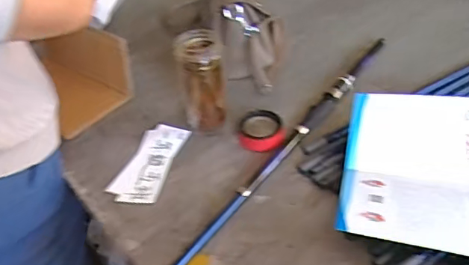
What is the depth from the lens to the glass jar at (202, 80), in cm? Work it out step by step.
Edge pixels: (192, 29), (212, 131)
Real span across the view: about 17.8 cm
Span in pixels = sqrt((212 - 192)^2 + (131 - 29)^2) = 104 px
Focal length: about 490 px
Depth = focal length * real span / span in pixels = 490 * 17.8 / 104 = 83.9 cm
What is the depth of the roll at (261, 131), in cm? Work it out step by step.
Edge pixels: (238, 131), (285, 131)
Real span across the view: about 8.2 cm
Span in pixels = 285 - 238 = 47 px
Depth = focal length * real span / span in pixels = 490 * 8.2 / 47 = 85.5 cm
